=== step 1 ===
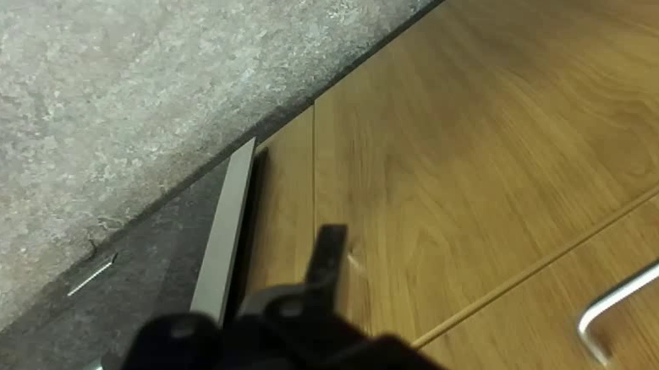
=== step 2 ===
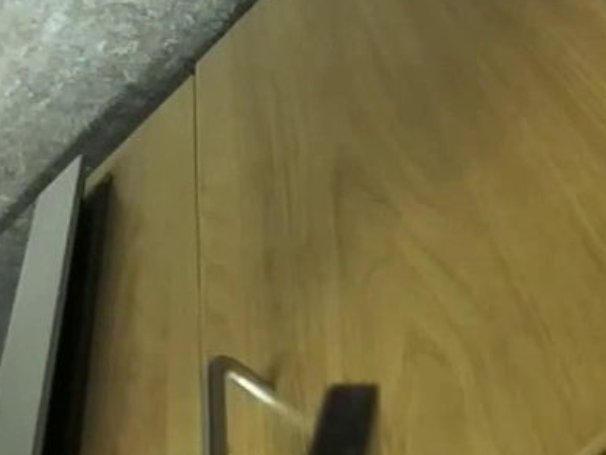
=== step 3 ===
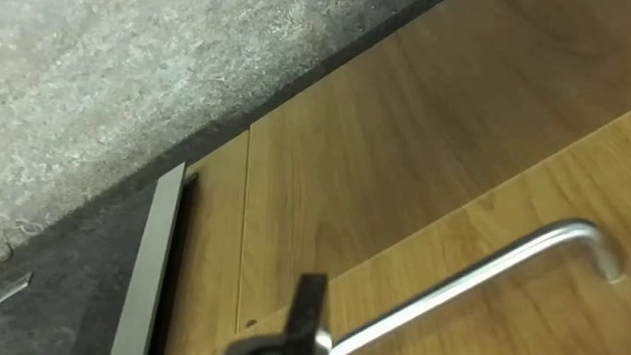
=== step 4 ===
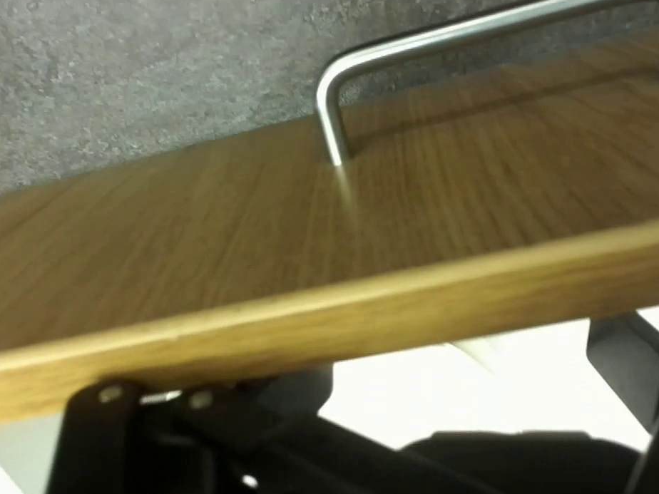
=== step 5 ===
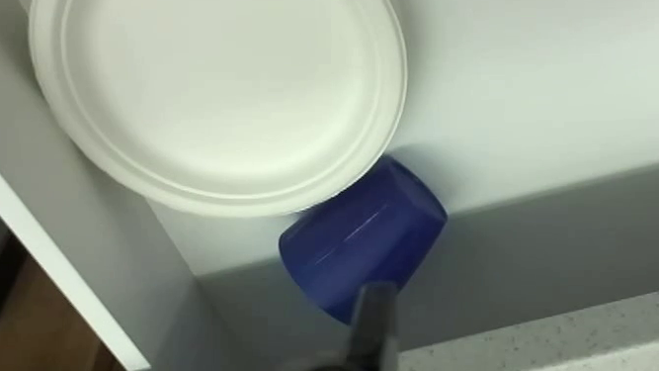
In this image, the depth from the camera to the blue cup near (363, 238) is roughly 16 inches.
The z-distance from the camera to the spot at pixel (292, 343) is 20 inches.
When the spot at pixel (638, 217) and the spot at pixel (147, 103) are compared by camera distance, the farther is the spot at pixel (638, 217).
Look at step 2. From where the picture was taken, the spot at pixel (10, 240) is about 32 inches away.
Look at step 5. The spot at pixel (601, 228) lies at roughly 18 inches from the camera.
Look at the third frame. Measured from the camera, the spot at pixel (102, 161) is 41 inches away.
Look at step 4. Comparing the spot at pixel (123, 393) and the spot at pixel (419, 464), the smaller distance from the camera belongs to the spot at pixel (419, 464).
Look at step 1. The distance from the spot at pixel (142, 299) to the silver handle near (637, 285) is 22 inches.
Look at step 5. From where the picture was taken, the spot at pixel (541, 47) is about 16 inches away.
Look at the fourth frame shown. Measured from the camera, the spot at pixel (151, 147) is 39 inches away.
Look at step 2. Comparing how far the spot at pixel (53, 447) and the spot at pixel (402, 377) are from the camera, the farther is the spot at pixel (53, 447).
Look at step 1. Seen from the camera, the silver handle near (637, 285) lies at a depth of 10 inches.
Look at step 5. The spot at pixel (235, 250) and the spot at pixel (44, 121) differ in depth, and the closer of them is the spot at pixel (44, 121).
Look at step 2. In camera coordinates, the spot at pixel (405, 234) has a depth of 17 inches.
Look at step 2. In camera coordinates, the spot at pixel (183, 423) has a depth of 19 inches.
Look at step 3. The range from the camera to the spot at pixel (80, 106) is 39 inches.
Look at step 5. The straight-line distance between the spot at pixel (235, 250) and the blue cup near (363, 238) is 4 inches.
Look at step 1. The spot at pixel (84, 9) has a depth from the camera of 38 inches.
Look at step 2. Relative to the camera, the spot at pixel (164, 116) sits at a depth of 32 inches.
